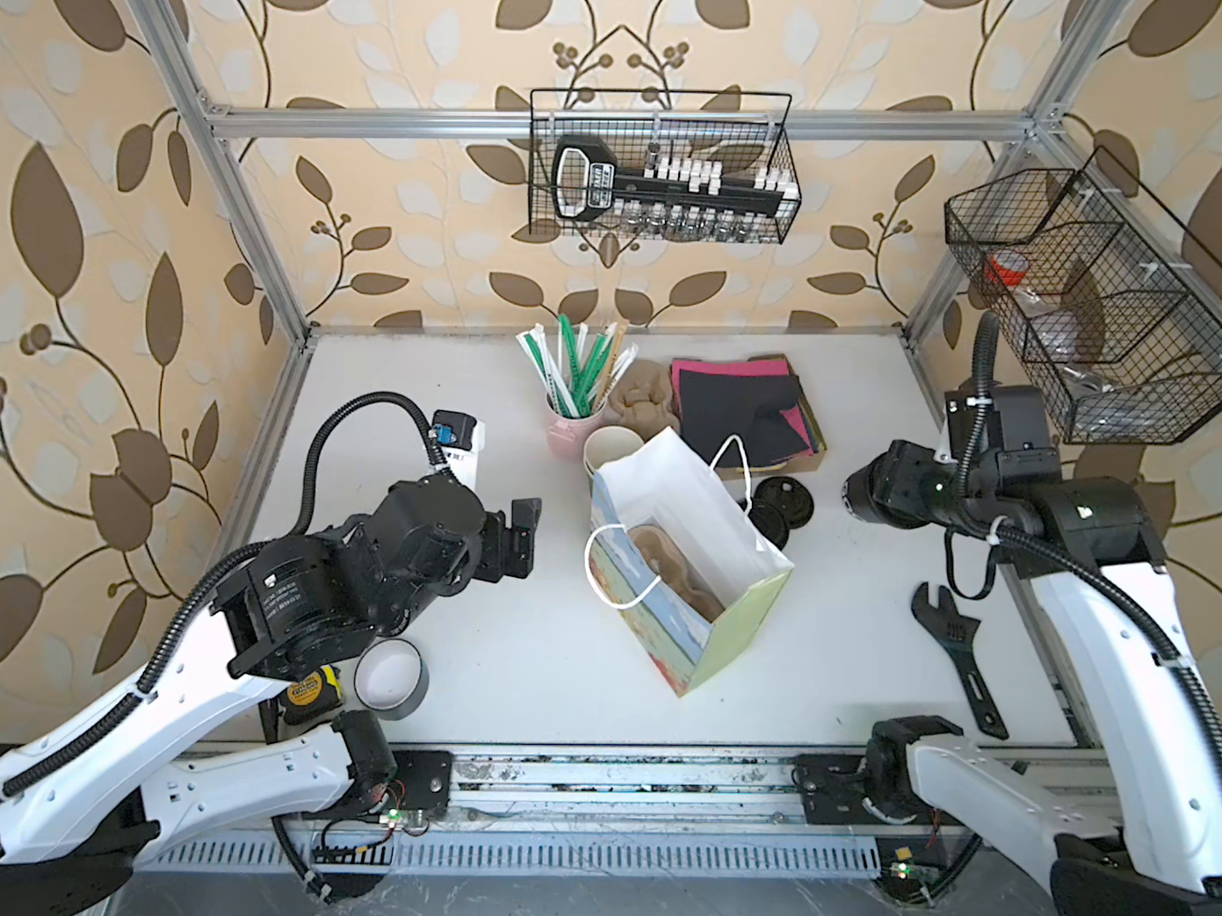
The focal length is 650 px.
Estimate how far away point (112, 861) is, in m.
0.472
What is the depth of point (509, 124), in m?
0.917
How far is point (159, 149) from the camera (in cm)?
87.0
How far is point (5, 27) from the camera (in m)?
0.625
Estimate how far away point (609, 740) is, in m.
0.790
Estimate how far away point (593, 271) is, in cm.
115.5
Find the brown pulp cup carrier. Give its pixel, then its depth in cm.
(666, 558), 90.5 cm
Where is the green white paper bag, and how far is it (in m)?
(693, 571), 0.876 m
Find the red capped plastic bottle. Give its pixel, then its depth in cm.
(1006, 266), 88.9 cm
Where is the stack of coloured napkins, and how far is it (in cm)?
(733, 413), 101.9 cm
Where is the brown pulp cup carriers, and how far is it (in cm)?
(644, 404), 104.8 cm
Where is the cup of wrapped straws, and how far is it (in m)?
(575, 370), 0.990 m
